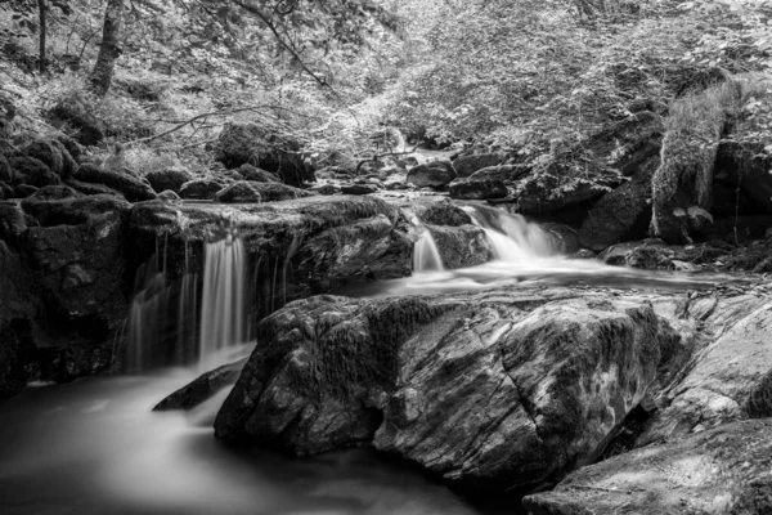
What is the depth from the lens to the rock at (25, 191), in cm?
757.0
